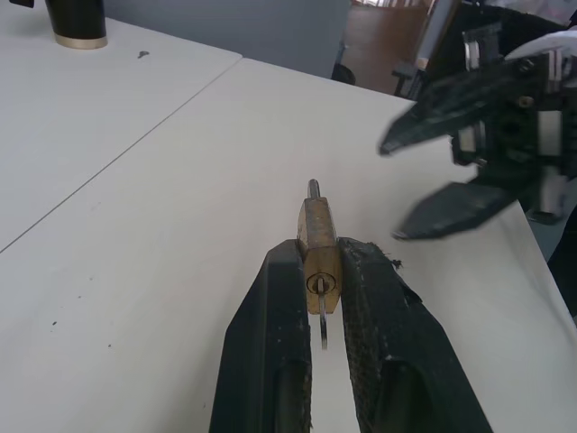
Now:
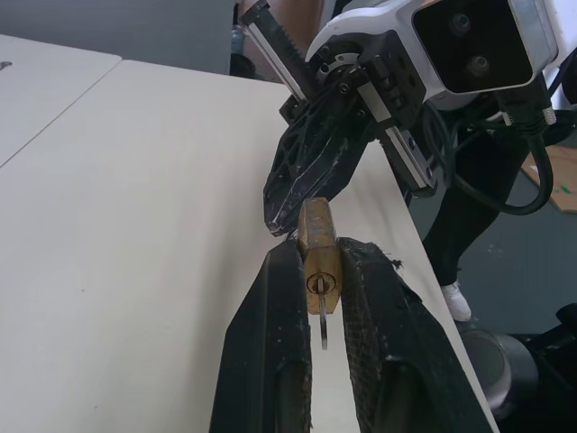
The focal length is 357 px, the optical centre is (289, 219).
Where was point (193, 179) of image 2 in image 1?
[305, 180]
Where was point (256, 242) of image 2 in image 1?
hidden
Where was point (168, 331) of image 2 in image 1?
hidden
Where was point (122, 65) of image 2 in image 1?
[241, 63]
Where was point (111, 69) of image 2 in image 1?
[231, 66]
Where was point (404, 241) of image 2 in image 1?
[527, 283]
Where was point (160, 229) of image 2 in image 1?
[272, 226]
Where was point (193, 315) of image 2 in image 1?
hidden
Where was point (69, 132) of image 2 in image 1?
[193, 120]
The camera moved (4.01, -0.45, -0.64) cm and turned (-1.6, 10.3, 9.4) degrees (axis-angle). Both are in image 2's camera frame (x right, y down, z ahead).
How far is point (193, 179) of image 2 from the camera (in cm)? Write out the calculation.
Same point in image 1: (305, 180)
Lens distortion: small
Without the rotation = (305, 180) rotated by (1.6, -10.3, -9.4) degrees = (233, 173)
Parallax in x = 233 - 193 = 40 px
Pixels from centre = 233 - 289 = -56 px
Depth = (focal length × move right - pixels from centre × move ahead) / parallax = (357 × 4.01 - (-56) × (-0.64)) / 40 = (1431.57 - 35.84) / 40 = 1395.73 / 40 = 34.9 cm
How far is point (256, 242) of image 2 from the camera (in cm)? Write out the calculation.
Same point in image 1: hidden, so can't triangulate
Depth ≈ 28.9 cm
